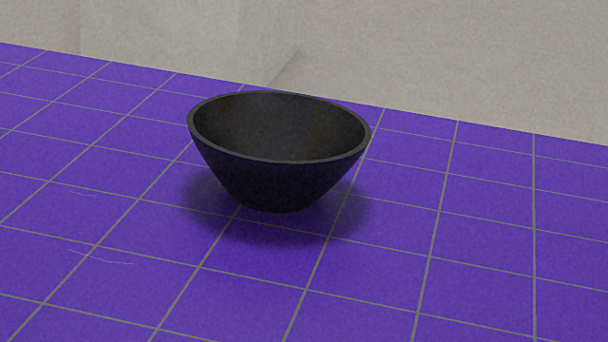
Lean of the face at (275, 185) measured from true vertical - 31 deg
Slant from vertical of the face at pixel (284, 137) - 34 deg
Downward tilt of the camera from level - 26 deg
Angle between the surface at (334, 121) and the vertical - 26 deg
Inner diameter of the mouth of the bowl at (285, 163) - 3.4 inches
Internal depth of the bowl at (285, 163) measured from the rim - 1.4 inches
